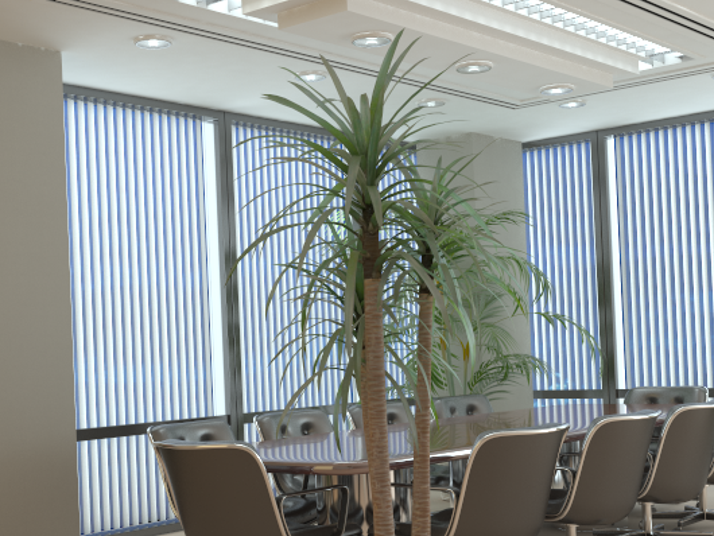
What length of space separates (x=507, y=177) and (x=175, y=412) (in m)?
3.88

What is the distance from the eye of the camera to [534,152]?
36.2 feet

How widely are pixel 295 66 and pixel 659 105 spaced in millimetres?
3314

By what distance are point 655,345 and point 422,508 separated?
287 inches

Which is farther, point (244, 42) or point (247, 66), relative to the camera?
point (247, 66)

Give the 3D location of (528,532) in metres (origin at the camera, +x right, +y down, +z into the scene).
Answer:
(0.76, 1.17, 5.21)

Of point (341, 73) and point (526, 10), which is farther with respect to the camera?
point (341, 73)

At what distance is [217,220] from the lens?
29.1 feet

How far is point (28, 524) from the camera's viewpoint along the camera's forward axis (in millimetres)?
6576

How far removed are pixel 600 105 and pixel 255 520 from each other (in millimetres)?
5439

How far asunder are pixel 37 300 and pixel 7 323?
237mm

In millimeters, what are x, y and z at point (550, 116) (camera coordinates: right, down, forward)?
(1565, -1222, 9705)

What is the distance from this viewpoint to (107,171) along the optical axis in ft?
27.0

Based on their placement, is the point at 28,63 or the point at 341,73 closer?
the point at 28,63

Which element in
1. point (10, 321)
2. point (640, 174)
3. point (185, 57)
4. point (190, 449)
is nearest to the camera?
point (190, 449)

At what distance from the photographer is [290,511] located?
6187 mm

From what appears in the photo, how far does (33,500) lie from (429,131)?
16.2ft

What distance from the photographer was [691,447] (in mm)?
6344

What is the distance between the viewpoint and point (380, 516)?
309 cm

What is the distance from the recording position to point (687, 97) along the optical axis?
9186 millimetres

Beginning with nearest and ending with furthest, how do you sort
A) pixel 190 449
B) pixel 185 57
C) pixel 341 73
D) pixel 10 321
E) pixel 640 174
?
pixel 190 449
pixel 10 321
pixel 185 57
pixel 341 73
pixel 640 174

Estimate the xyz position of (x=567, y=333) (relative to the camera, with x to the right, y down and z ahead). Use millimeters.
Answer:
(1897, 591, 10684)

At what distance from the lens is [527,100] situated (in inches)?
354
